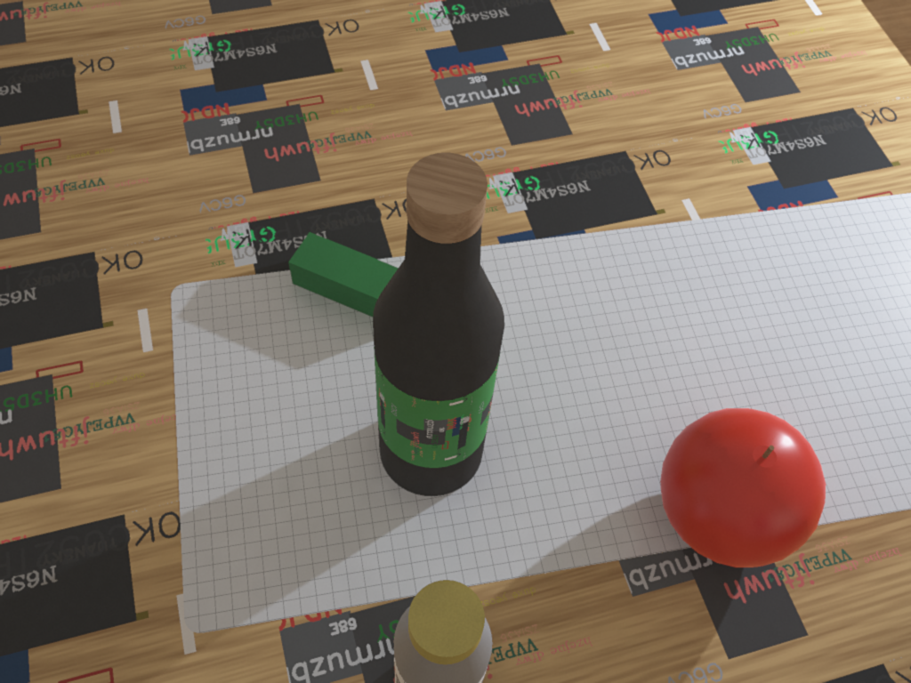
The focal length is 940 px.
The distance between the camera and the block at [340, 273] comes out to 576 millimetres.
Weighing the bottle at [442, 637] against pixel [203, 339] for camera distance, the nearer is the bottle at [442, 637].
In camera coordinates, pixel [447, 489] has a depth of 523 millimetres.
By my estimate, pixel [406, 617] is 394 millimetres from the camera.
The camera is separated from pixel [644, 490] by 536 millimetres.
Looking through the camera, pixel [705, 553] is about 485 millimetres away.
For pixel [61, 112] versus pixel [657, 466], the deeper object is pixel [61, 112].
